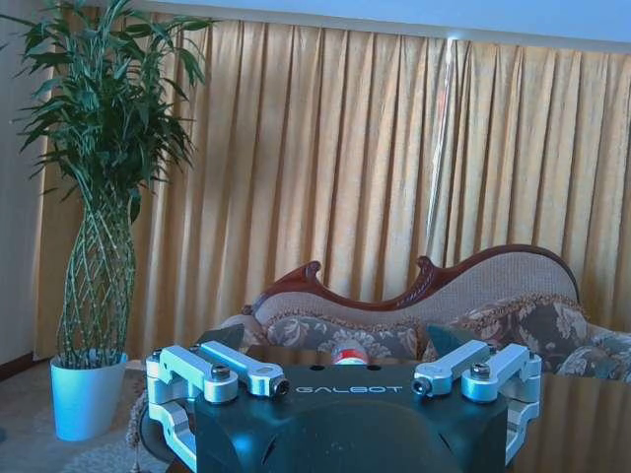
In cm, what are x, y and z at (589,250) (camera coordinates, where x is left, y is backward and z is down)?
(-178.4, -253.0, 6.4)

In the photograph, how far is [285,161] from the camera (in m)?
2.518

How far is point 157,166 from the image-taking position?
1929mm

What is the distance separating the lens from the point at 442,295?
1964 mm

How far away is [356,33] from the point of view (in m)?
2.483

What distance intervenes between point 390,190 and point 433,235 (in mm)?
395

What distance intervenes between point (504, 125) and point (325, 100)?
1.175 m

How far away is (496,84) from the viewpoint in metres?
2.514

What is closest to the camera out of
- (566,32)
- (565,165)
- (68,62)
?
(68,62)

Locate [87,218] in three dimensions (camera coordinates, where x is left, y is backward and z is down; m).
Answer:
(1.058, -1.780, -0.105)

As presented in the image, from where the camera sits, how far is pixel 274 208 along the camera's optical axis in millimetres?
2533

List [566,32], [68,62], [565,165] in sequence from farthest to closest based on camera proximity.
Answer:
1. [565,165]
2. [566,32]
3. [68,62]

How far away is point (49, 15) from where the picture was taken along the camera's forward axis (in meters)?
2.370

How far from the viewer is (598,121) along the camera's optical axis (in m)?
2.505

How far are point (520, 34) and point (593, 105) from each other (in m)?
0.683

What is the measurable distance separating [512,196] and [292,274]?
5.144 ft

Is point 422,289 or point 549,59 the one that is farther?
point 549,59

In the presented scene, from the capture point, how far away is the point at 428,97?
2.482m

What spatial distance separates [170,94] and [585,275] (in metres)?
2.940

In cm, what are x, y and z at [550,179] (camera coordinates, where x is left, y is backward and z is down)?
(-152.3, -251.9, -40.0)

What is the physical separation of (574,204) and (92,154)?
9.187ft

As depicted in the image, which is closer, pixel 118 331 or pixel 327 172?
pixel 118 331
